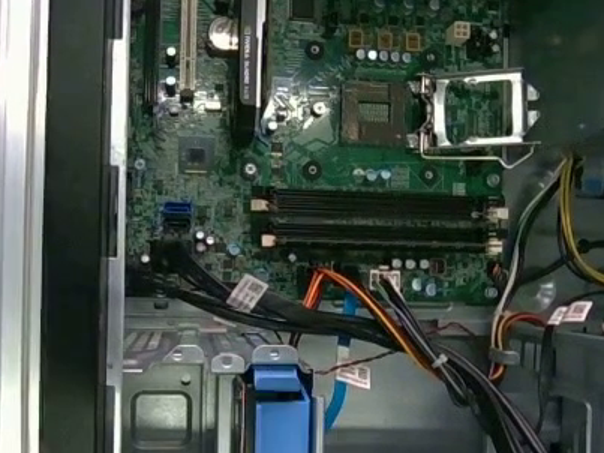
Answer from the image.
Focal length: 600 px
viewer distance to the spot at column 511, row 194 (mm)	409
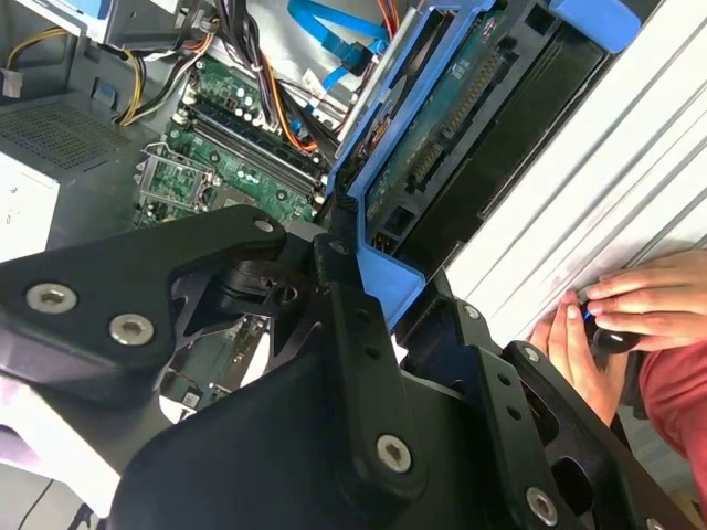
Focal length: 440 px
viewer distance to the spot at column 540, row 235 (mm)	459
